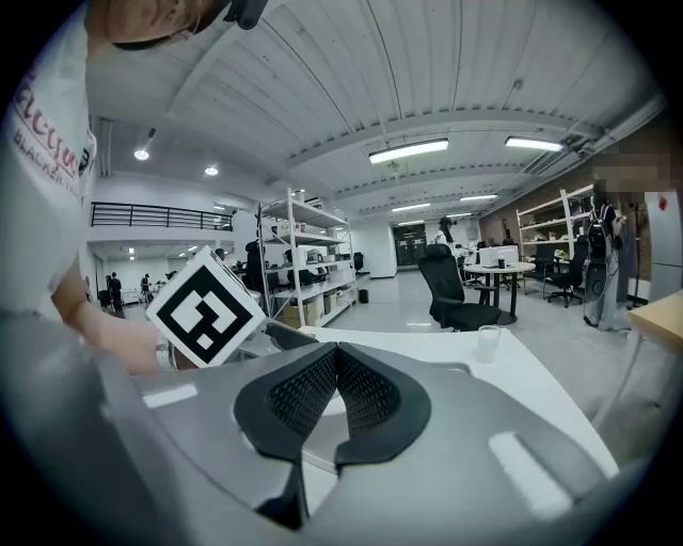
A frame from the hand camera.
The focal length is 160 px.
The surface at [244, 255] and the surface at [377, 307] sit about 6.05 m from each other.
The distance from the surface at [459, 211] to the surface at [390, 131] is 4.07 m.
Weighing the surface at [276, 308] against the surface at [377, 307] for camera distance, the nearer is the surface at [276, 308].
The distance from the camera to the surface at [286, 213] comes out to 2.08 m.
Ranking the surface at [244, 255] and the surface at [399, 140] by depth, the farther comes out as the surface at [244, 255].
